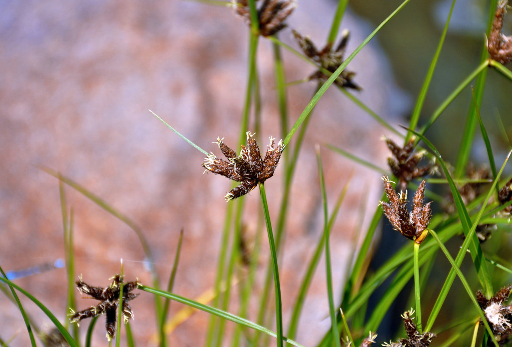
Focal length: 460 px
the dried brown floret at pixel x=245, y=164 breadth (cm): 2
point-to-point distance the green stem at pixel x=418, y=286–the dried brown floret at pixel x=245, y=164 (cm): 7
